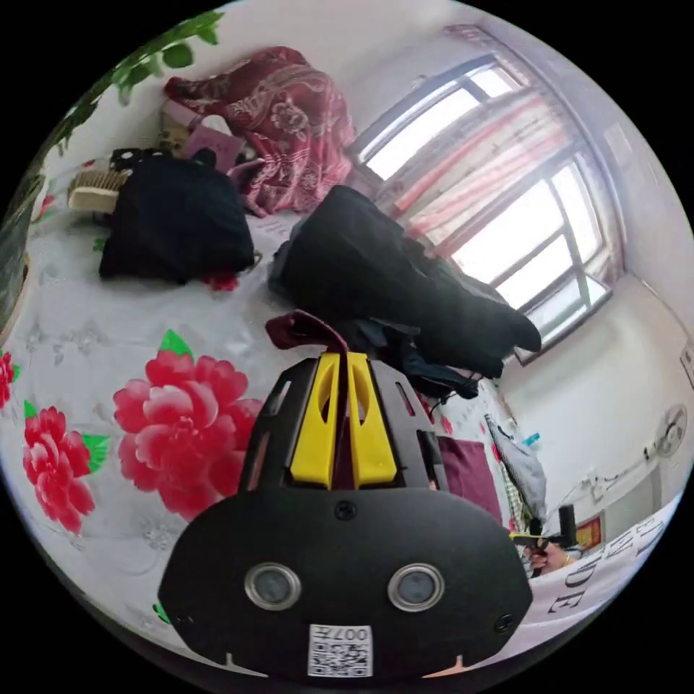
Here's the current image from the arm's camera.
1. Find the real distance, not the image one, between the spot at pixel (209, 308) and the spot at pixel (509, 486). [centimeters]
133.8 cm
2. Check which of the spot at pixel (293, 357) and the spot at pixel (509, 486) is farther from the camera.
The spot at pixel (509, 486)
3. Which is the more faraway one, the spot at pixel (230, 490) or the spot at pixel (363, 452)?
The spot at pixel (230, 490)
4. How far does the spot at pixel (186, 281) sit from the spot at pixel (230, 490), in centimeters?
31.3 cm
